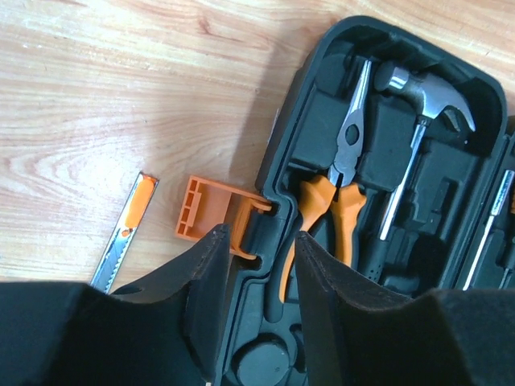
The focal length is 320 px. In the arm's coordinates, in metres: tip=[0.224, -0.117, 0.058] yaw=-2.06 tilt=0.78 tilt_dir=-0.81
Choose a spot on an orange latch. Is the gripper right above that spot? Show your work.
Orange latch: pixel (205, 209)
Where the gripper would land: (248, 223)
Error right in the picture ~ -0.021 m
Error up in the picture ~ 0.003 m
Picture right, in the arm's axes = (cos(yaw), sin(yaw)) = (cos(-2.06), sin(-2.06)) = (-0.470, -0.883)
Picture up, in the arm's axes = (-sin(yaw), cos(yaw)) = (0.883, -0.470)
Move = error right * picture right + error up * picture up = -0.021 * (-0.470, -0.883) + 0.003 * (0.883, -0.470) = (0.013, 0.017) m
Target = tip + move = (0.224, -0.117) + (0.013, 0.017) = (0.237, -0.100) m
Length of the move = sqrt(0.013**2 + 0.017**2) = 0.021 m
Lined up (within 0.02 m)? 0.021 >= 0.02, so no
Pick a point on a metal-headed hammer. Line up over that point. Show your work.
Metal-headed hammer: pixel (426, 96)
Where the gripper would land: (248, 223)
Error right in the picture ~ 0.109 m
Error up in the picture ~ 0.074 m
Picture right, in the arm's axes = (cos(yaw), sin(yaw)) = (cos(-2.06), sin(-2.06)) = (-0.470, -0.883)
Picture up, in the arm's axes = (-sin(yaw), cos(yaw)) = (0.883, -0.470)
Move = error right * picture right + error up * picture up = 0.109 * (-0.470, -0.883) + 0.074 * (0.883, -0.470) = (0.014, -0.131) m
Target = tip + move = (0.224, -0.117) + (0.014, -0.131) = (0.238, -0.248) m
Length of the move = sqrt(0.014**2 + (-0.131)**2) = 0.132 m
Lined up before moving (within 0.02 m)? 0.132 >= 0.02, so no
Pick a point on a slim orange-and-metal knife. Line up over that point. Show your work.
Slim orange-and-metal knife: pixel (125, 233)
Where the gripper would land: (248, 223)
Error right in the picture ~ -0.066 m
Error up in the picture ~ -0.009 m
Picture right, in the arm's axes = (cos(yaw), sin(yaw)) = (cos(-2.06), sin(-2.06)) = (-0.470, -0.883)
Picture up, in the arm's axes = (-sin(yaw), cos(yaw)) = (0.883, -0.470)
Move = error right * picture right + error up * picture up = -0.066 * (-0.470, -0.883) + (-0.009) * (0.883, -0.470) = (0.023, 0.063) m
Target = tip + move = (0.224, -0.117) + (0.023, 0.063) = (0.247, -0.054) m
Length of the move = sqrt(0.023**2 + 0.063**2) = 0.067 m
Lined up before moving (within 0.02 m)? 0.067 >= 0.02, so no
